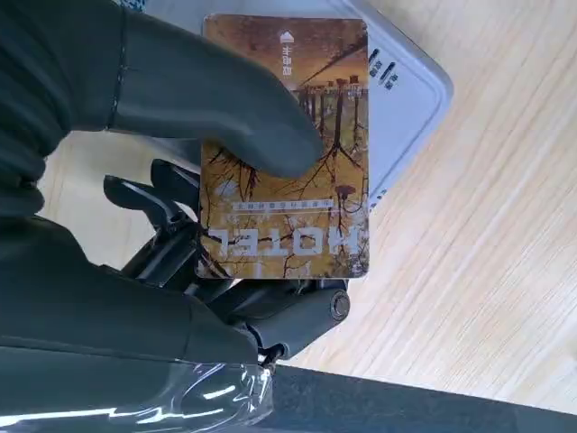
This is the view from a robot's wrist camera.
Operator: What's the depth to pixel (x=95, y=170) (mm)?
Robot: Close to 187 millimetres.
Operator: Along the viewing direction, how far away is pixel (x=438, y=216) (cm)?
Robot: 21.4 centimetres from the camera.
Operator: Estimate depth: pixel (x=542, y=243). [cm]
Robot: 23.8 centimetres, roughly.
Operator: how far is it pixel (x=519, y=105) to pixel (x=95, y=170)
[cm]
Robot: I'd say 20.9 centimetres.
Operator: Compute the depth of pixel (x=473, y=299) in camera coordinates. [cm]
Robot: Pixel (x=473, y=299) sits about 25.2 centimetres away.
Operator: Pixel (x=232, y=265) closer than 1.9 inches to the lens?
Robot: No.
